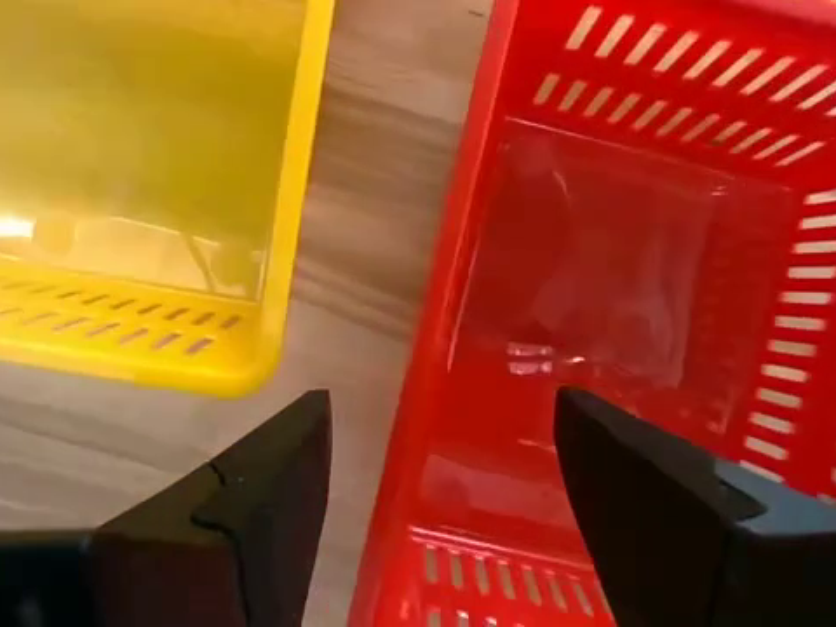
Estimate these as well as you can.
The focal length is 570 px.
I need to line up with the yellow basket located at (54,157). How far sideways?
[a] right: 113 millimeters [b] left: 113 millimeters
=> [b]
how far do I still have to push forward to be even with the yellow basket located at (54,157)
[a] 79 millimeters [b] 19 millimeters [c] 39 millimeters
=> [a]
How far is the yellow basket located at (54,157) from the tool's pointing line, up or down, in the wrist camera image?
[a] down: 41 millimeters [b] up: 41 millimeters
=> [b]
